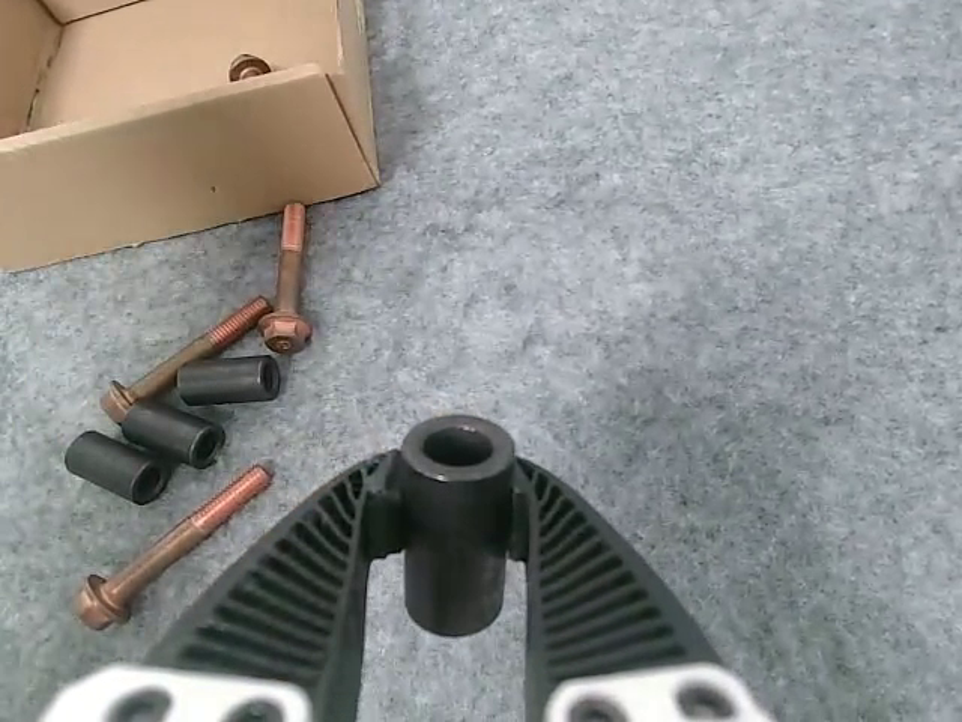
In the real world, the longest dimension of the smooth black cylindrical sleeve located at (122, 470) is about 3.8 centimeters.
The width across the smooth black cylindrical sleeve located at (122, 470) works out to 1.7 centimeters.
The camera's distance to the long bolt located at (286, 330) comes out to 26.7 centimeters.
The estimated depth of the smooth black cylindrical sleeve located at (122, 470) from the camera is 24.9 centimeters.
